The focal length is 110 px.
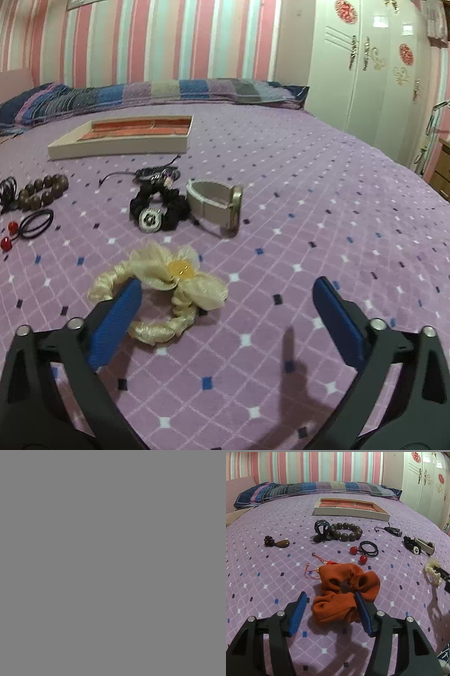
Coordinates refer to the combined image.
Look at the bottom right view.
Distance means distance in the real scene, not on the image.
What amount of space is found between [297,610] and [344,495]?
3.359 feet

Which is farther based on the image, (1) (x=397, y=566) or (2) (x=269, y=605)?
(1) (x=397, y=566)

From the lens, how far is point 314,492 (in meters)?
0.93

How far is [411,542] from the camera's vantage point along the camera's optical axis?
26.6 centimetres

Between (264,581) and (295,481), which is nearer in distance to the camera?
(264,581)

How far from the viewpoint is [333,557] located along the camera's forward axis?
0.682 ft

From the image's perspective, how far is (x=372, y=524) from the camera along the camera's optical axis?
0.37m

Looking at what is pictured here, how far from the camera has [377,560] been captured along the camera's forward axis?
0.21m

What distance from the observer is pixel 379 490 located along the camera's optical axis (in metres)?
1.08

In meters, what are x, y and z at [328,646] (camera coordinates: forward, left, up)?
(0.106, 0.009, -0.105)

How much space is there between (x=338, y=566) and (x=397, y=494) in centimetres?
158.1

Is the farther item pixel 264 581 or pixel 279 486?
pixel 279 486

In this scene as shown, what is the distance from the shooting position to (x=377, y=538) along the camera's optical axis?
0.917 ft

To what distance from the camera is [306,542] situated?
0.813 feet

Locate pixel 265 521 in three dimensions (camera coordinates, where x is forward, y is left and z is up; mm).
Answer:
(379, 332, 201)

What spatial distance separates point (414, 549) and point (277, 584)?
334 mm
